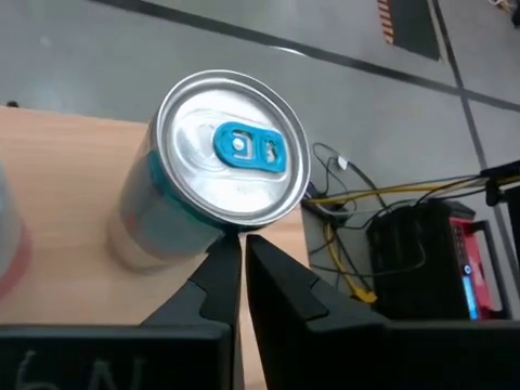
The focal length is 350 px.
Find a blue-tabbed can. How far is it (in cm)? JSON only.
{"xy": [208, 178], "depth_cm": 10.3}
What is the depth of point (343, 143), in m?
1.748
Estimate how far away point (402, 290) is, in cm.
139.4
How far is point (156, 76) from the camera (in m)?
1.425
